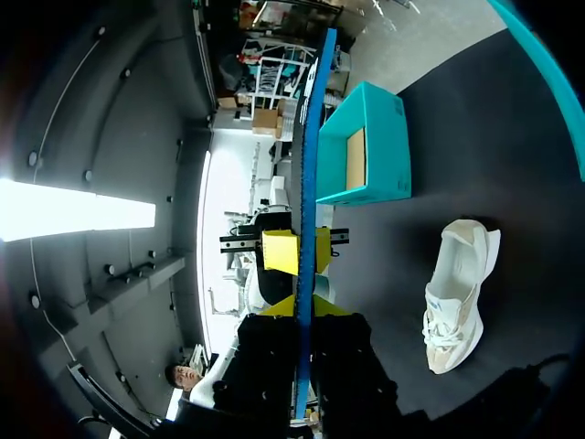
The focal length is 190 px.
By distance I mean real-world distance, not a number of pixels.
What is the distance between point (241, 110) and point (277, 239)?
214.56 inches

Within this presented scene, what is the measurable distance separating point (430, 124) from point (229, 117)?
5.335 m

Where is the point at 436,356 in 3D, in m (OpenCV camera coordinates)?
(0.228, 0.228, 0.217)

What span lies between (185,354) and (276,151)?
5.937 meters

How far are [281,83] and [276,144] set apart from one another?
141.0 cm

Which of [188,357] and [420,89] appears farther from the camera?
[188,357]

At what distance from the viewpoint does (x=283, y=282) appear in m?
0.208

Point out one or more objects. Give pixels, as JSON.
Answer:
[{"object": "insole", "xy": [306, 137]}]

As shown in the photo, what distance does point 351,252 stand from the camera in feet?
2.294

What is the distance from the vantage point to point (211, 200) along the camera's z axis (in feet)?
14.511

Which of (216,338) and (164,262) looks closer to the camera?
(164,262)

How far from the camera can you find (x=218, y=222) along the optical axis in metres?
4.467

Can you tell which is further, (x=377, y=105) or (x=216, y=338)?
(x=216, y=338)

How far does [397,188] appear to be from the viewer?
0.402 metres

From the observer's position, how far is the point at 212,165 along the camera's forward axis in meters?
4.395

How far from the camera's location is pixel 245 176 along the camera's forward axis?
4.568 m

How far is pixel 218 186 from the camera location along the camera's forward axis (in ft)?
14.592

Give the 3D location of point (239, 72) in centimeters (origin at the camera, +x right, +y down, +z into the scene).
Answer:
(-109.2, -254.3, 231.7)
